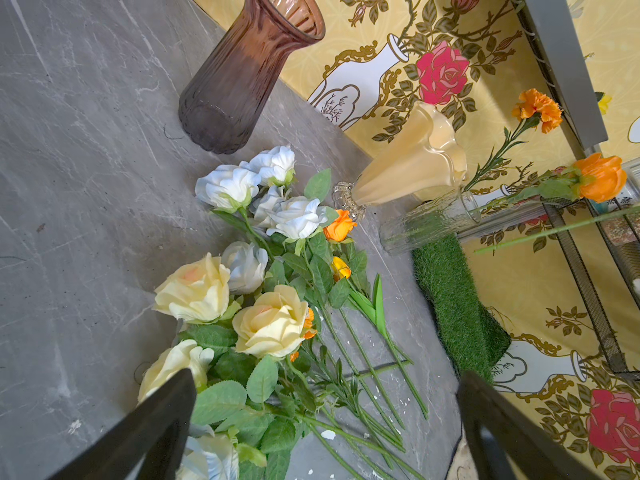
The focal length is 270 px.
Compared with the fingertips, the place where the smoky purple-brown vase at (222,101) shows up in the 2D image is higher.
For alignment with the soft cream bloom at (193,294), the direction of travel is left.
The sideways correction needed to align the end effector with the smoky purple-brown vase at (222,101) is 0.126 meters left.
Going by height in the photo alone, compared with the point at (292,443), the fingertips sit higher.
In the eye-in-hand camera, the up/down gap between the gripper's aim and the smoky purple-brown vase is 0.074 meters up.
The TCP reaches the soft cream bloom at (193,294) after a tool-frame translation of 0.115 meters left, 0.066 meters down and 0.129 meters forward.
